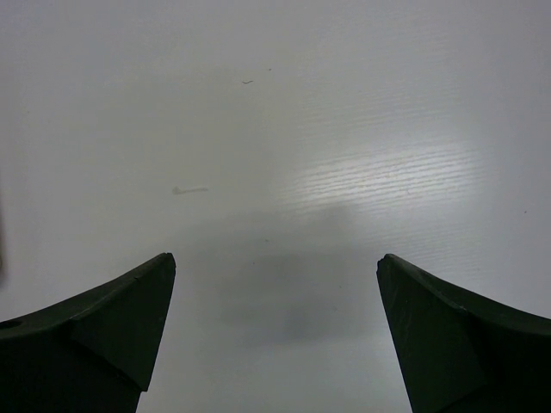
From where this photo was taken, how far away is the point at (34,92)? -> 33.6 centimetres
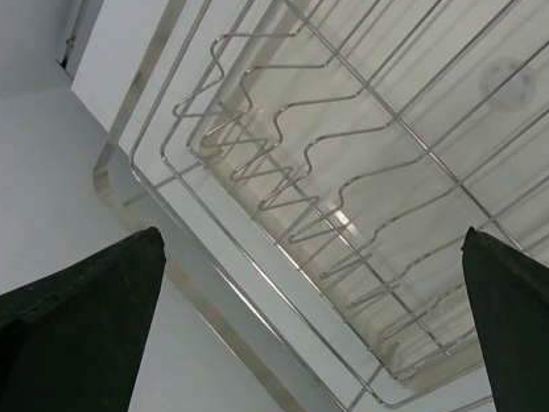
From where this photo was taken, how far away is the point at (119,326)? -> 12.5 centimetres
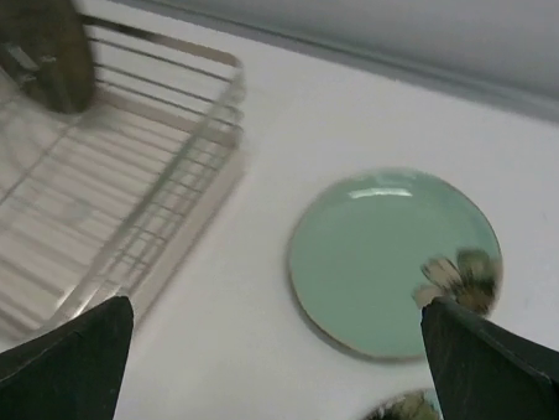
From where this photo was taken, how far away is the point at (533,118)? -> 55.4 centimetres
